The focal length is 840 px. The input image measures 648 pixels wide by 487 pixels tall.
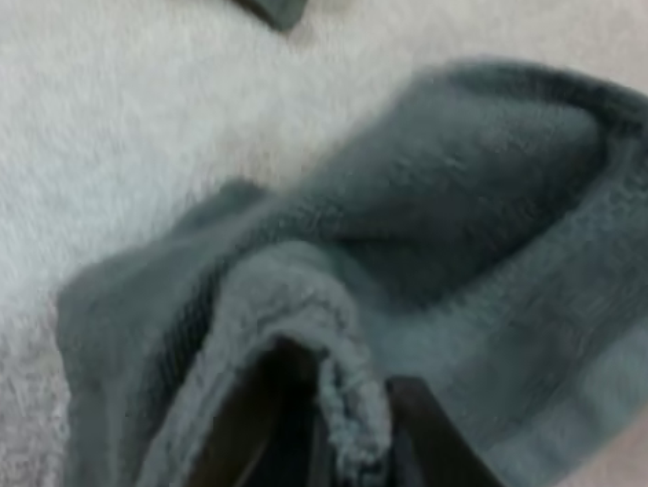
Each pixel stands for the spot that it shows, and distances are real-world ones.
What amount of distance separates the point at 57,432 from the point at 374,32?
0.260 m

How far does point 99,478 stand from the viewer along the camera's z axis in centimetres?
29.3

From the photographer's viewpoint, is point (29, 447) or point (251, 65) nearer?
point (29, 447)

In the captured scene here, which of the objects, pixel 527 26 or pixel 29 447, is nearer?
pixel 29 447

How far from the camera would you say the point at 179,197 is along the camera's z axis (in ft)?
1.178

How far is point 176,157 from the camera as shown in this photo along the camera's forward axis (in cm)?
36.5

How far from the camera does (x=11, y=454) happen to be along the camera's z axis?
0.971ft

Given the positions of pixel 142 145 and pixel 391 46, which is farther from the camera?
pixel 391 46

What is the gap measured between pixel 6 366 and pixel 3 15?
0.484 ft

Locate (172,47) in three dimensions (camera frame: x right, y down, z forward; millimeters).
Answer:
(-69, -90, 383)

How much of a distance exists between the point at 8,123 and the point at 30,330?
85 millimetres

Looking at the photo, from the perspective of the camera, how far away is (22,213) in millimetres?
326

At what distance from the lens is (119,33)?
37.2 cm

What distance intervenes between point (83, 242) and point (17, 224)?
0.025 m

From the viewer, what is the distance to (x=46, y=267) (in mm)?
323

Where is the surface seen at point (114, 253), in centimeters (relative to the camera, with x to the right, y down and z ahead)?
(-8.4, 0.4, 33.7)

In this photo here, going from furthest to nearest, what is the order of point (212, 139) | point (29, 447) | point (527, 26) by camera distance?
point (527, 26) > point (212, 139) > point (29, 447)

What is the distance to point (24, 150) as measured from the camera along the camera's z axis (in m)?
0.335

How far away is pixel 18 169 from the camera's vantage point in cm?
33.1

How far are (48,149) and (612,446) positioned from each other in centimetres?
30.1

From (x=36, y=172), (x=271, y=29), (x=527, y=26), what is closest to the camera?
(x=36, y=172)

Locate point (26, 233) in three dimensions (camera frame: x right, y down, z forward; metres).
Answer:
(-0.115, -0.004, 0.324)

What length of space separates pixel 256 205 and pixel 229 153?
0.029 m
